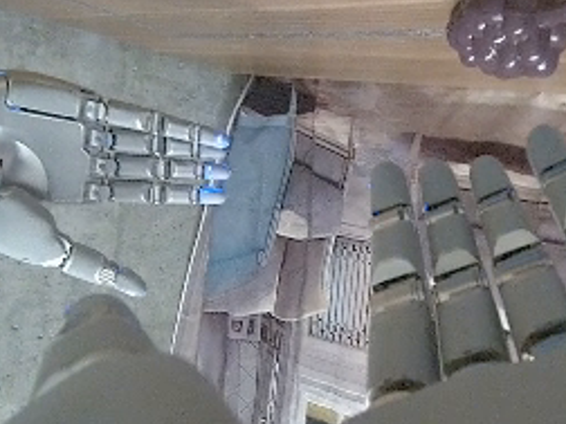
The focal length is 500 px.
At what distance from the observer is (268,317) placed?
111.1 cm

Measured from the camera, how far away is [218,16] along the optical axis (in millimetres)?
640

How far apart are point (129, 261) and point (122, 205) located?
107 mm

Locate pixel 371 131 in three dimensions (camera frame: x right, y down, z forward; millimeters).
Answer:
(161, -131, 883)

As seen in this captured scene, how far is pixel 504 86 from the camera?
0.644 m

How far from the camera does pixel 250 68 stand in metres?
1.066

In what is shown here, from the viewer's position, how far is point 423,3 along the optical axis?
40.6 centimetres

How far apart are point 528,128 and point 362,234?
0.357 m

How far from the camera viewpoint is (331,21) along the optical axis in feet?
1.770

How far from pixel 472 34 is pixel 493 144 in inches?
16.32

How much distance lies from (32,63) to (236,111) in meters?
0.350

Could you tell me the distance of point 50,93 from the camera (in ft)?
1.495

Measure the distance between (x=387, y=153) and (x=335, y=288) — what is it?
263 millimetres

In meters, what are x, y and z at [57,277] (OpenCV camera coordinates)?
(-0.379, 0.113, 1.043)

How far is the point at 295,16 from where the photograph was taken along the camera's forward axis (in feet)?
1.831

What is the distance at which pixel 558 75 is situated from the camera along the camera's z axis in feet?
1.745

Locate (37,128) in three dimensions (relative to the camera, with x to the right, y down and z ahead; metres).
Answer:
(-0.175, -0.056, 0.456)
